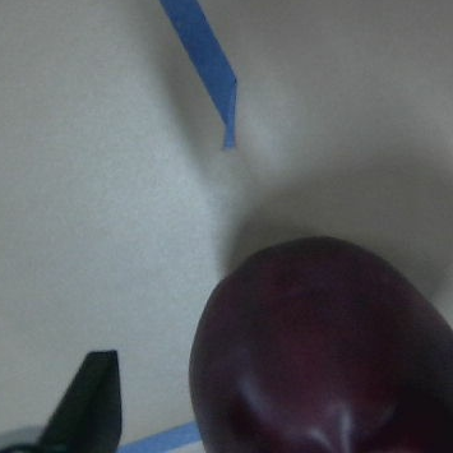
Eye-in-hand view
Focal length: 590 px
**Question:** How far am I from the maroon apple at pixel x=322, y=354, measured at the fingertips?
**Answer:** About 12 millimetres

